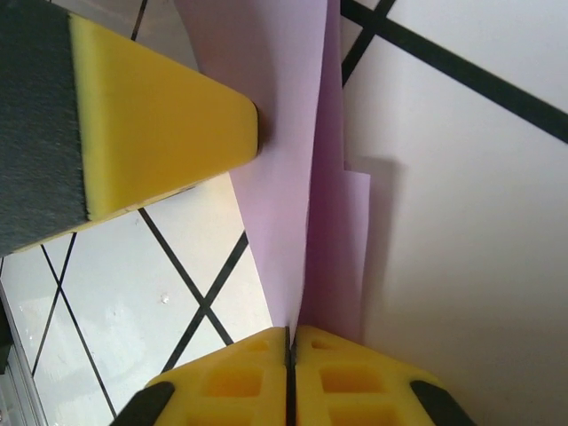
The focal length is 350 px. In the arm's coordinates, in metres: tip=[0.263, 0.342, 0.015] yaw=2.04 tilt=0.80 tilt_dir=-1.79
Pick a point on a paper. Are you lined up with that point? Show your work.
Paper: pixel (297, 169)
Spot straight below the gripper: (303, 340)
Gap right in the image ≈ 0.004 m
Gap up in the image ≈ 0.046 m
Image right, in the arm's axes = (cos(yaw), sin(yaw)) = (cos(2.04), sin(2.04)) = (-0.452, 0.892)
Image up, in the arm's axes = (-sin(yaw), cos(yaw)) = (-0.892, -0.452)
Move = gap right · image right + gap up · image up = 0.004 · (-0.452, 0.892) + 0.046 · (-0.892, -0.452) = (-0.043, -0.017) m
New position = tip + move = (0.263, 0.342) + (-0.043, -0.017) = (0.220, 0.325) m
Distance to move = √((-0.043)² + (-0.017)²) = 0.046 m
Lined up (within 0.02 m)? 0.046 ≥ 0.02, so no
